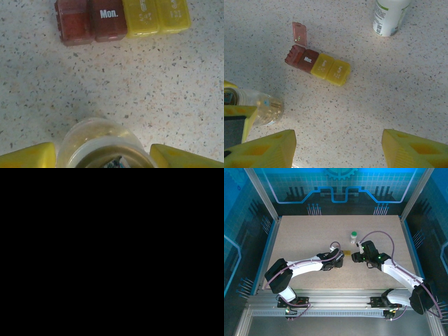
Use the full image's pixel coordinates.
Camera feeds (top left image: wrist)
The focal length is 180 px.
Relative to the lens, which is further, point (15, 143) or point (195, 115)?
point (195, 115)

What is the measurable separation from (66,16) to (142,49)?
0.08 meters

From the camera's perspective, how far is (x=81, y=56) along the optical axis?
163mm

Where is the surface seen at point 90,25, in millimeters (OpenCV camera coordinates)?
(-19, -49, 146)

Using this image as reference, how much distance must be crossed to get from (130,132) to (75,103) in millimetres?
56

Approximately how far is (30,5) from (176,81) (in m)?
0.16

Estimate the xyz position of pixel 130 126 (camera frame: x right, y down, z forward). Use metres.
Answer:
(0.017, 0.040, 0.163)

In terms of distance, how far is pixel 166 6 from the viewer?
0.16m

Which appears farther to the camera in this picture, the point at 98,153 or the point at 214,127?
the point at 214,127

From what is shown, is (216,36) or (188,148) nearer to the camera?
(188,148)

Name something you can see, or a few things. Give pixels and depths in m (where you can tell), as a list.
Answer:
- speckled counter (171, 84): 0.176 m
- clear open bottle (90, 134)

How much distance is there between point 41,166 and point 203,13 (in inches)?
8.17

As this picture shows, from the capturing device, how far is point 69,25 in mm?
142

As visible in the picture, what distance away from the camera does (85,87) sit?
6.30 inches

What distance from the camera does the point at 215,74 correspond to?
0.19 meters

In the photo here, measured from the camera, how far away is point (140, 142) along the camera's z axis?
0.523ft

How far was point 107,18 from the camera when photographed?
14.7cm

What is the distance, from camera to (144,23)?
151 mm
